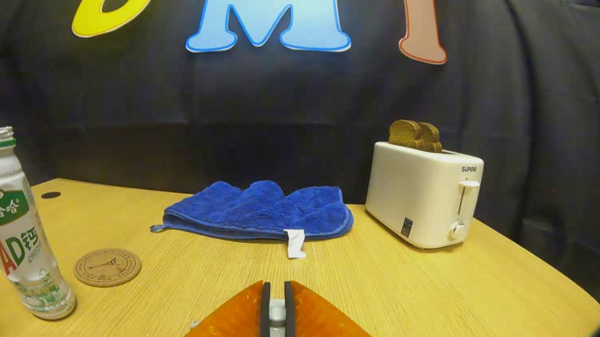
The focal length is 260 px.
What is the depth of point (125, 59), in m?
0.50
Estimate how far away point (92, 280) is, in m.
0.20
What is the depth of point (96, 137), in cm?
54.0
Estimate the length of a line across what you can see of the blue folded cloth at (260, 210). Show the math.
Real size ≈ 30.4 cm
Edges: (165, 210), (349, 210)
Size in pixels = 349 - 165 = 184 px
